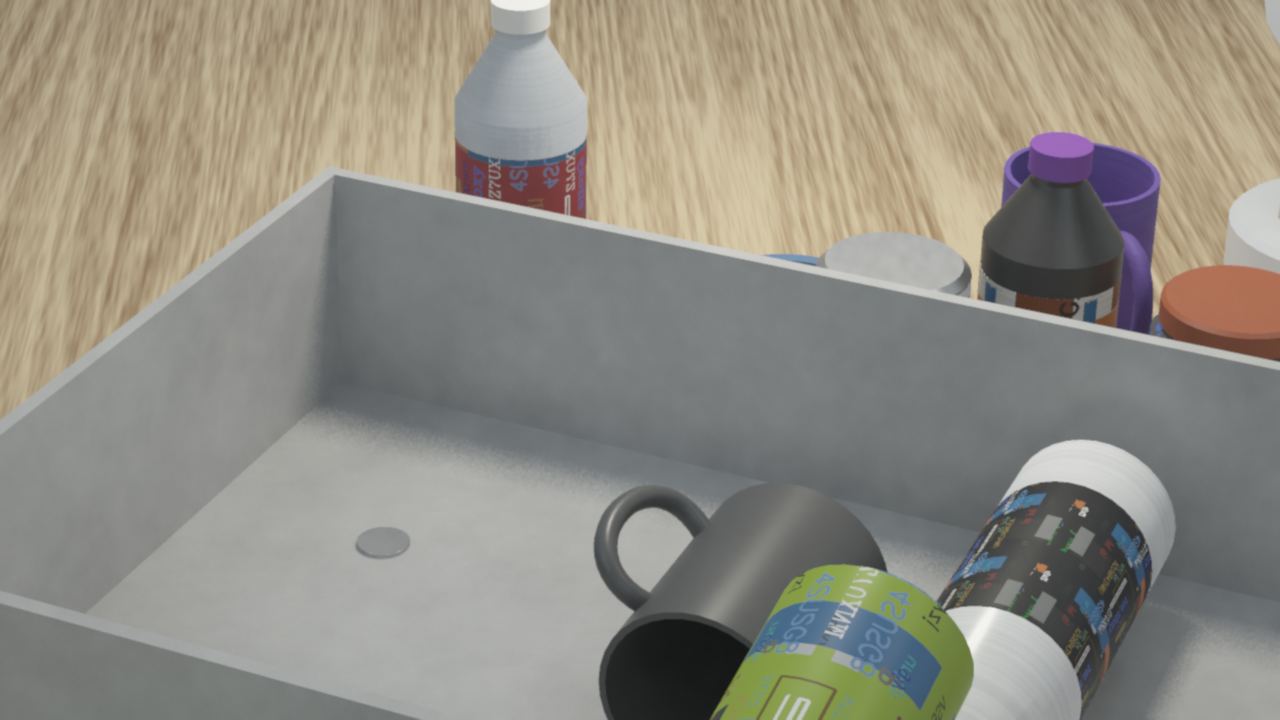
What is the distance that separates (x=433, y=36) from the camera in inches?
76.16

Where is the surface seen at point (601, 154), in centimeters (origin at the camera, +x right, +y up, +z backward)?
(-2.3, 12.3, -177.4)

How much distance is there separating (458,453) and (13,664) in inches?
14.37

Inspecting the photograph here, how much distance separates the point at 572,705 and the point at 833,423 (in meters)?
0.22

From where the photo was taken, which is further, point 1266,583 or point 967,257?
point 967,257

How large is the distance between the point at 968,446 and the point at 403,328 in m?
0.30

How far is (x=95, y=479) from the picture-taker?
1.30 m

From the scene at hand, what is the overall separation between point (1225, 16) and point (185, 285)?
90.1cm

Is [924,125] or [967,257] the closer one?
[967,257]

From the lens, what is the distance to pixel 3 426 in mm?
1232

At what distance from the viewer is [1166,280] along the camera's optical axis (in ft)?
5.37

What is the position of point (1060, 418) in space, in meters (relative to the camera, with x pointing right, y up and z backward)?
(0.192, -0.027, -1.350)

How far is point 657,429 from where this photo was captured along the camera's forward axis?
1445 mm

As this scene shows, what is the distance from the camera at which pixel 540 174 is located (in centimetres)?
150.8

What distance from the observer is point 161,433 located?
4.431ft

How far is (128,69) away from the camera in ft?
6.16

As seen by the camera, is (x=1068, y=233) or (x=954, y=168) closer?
(x=1068, y=233)
